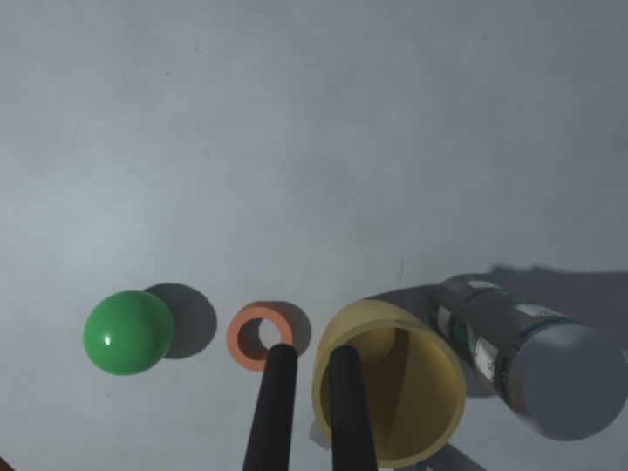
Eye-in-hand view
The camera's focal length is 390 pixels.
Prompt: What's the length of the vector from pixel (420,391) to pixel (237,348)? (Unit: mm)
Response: 130

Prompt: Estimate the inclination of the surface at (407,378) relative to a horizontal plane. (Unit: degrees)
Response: 80

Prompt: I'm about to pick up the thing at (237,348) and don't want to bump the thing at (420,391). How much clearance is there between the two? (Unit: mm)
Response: 23

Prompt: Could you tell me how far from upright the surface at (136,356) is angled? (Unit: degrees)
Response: 54

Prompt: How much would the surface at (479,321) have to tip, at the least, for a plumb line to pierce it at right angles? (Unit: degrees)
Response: 90

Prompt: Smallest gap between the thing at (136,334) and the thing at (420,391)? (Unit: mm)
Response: 103

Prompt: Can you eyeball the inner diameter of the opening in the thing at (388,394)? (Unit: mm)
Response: 72

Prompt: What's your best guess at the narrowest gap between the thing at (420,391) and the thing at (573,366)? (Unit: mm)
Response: 9

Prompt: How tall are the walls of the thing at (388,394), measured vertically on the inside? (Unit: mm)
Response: 96

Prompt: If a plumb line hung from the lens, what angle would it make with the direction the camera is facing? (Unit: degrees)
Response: 4

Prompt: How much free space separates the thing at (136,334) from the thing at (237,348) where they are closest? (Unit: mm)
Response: 37

